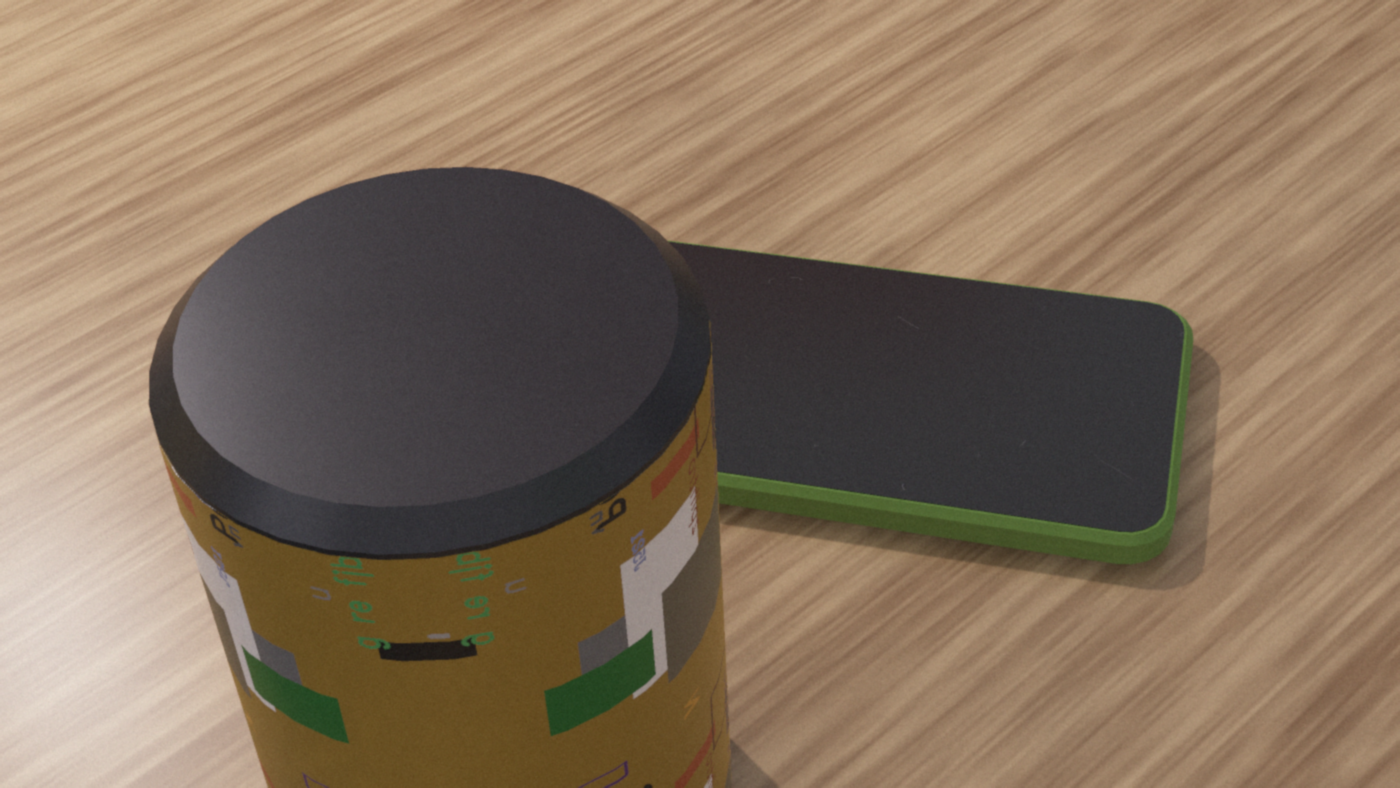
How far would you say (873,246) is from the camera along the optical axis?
1.456 ft

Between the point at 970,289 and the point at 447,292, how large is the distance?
0.574 ft

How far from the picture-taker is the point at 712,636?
0.294m

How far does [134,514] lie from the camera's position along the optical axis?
39.4 centimetres

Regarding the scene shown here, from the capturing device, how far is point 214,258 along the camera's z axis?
44.9 cm

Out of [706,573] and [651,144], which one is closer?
[706,573]

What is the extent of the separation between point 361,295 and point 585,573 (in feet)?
0.163

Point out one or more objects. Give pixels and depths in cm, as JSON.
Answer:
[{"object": "phone", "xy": [946, 403], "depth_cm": 39.6}]

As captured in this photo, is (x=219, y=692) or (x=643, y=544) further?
(x=219, y=692)

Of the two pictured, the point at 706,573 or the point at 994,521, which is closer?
the point at 706,573

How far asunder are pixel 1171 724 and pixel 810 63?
0.207 metres

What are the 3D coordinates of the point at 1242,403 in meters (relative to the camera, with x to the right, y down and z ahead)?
(0.108, 0.002, 0.405)

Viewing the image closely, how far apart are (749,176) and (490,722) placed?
0.222 meters

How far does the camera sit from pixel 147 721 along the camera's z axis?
358 millimetres

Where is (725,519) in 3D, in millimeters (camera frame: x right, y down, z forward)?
(5, 24, 387)

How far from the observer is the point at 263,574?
252 mm

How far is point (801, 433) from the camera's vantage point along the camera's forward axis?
0.392 metres

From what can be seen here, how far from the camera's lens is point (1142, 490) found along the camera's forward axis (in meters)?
0.377
